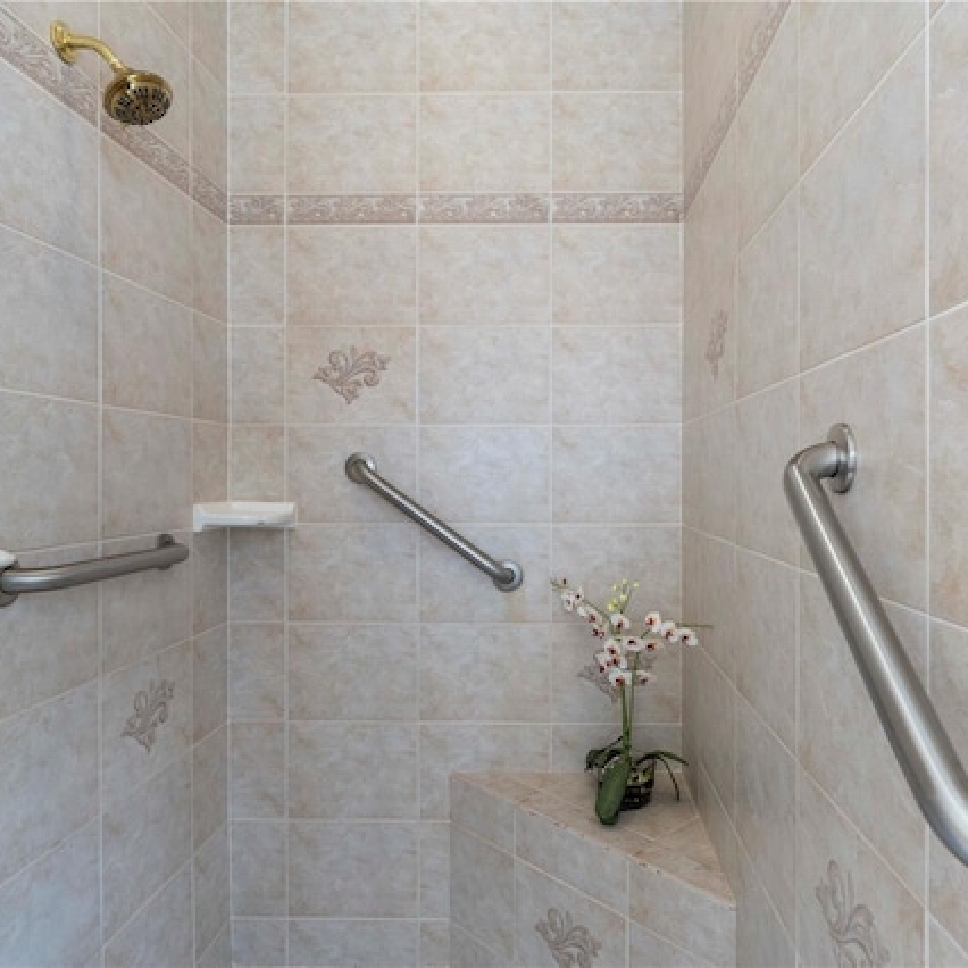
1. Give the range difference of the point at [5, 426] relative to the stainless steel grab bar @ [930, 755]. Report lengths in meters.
0.49 m
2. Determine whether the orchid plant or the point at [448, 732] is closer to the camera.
The orchid plant
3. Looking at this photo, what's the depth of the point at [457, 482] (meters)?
1.53 m
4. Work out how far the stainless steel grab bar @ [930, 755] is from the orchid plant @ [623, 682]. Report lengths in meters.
0.83 m
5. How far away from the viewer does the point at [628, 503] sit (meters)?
1.54 m
